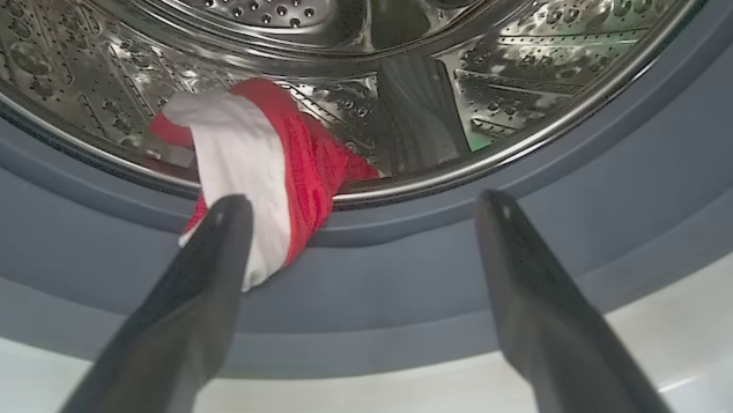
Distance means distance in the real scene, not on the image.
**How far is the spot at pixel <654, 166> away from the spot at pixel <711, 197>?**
Best guess: 1.0 inches.

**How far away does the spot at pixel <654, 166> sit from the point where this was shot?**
Approximately 8.0 inches.

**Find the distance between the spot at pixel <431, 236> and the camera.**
Roughly 10.3 inches.

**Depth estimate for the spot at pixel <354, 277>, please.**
Approximately 10.2 inches.

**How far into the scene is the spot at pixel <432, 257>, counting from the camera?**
Around 10.2 inches.

